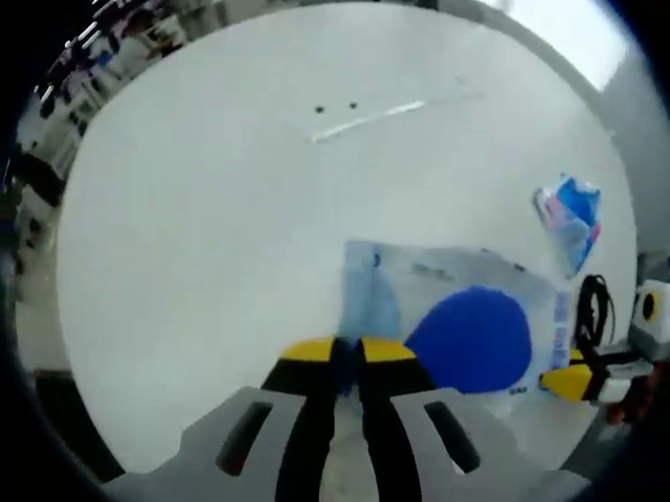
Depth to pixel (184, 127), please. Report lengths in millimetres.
Close to 180 mm.
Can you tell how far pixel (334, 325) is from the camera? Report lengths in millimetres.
Roughly 132 mm from the viewpoint.
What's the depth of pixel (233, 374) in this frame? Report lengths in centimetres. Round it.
Its depth is about 12 cm.
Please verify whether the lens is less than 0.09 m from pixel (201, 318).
nope
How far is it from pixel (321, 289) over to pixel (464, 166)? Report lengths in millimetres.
166 mm
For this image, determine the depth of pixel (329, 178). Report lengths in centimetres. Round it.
The camera is 16 cm from pixel (329, 178).
